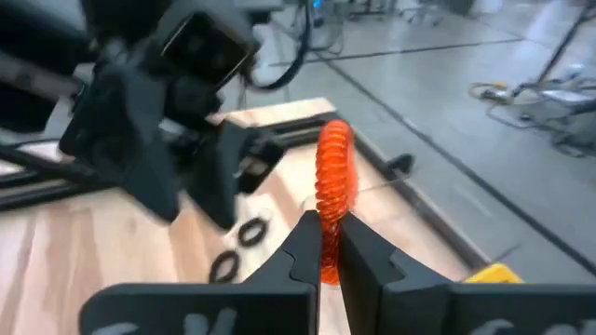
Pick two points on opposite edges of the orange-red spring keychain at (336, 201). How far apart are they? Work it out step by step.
Actual size: about 5.6 cm
Opposite edges: (336, 120), (336, 284)
Size in the image = 284 - 120 = 164 px
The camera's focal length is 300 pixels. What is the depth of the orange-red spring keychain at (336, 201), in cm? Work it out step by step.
Depth = focal length * actual size / size in the image = 300 * 5.6 / 164 = 10.2 cm
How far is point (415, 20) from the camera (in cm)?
474.4
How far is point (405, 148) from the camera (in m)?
2.19
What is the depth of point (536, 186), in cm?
199.5
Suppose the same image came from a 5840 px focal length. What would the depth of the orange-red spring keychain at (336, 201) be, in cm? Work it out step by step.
Depth = focal length * actual size / size in the image = 5840 * 5.6 / 164 = 199.4 cm
